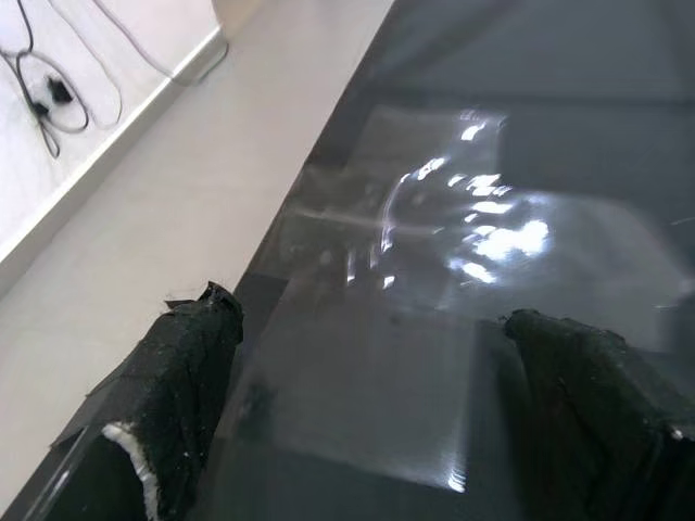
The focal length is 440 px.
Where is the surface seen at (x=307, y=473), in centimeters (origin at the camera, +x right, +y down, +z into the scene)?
(-1.2, 5.8, 11.9)

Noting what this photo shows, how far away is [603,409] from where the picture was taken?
6.9 centimetres

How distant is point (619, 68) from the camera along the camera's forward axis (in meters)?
0.255

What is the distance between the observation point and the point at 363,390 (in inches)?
5.31

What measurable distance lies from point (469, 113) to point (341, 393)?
0.173 meters

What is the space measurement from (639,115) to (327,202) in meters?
0.166

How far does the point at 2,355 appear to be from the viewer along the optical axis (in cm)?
85.9

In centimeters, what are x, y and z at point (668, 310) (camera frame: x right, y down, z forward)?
(10.6, 1.7, 14.7)

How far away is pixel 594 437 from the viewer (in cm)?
7.1

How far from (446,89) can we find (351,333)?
0.572ft

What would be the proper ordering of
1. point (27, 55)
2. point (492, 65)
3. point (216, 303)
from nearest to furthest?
point (216, 303)
point (492, 65)
point (27, 55)

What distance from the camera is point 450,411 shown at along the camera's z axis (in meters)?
0.128

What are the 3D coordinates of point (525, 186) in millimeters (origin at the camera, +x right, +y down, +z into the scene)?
(77, -33, 195)

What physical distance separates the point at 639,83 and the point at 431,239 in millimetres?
169

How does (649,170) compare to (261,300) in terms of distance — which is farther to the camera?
(649,170)

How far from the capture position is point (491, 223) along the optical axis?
181 millimetres

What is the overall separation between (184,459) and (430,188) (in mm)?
158

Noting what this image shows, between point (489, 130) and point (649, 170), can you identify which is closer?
point (649, 170)

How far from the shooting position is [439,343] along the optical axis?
5.67 inches

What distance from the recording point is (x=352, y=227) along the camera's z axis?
0.186 metres

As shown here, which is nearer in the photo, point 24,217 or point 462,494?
point 462,494

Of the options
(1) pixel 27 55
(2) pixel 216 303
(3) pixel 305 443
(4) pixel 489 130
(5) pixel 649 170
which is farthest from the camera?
(1) pixel 27 55

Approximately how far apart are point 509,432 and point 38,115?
1.216 meters
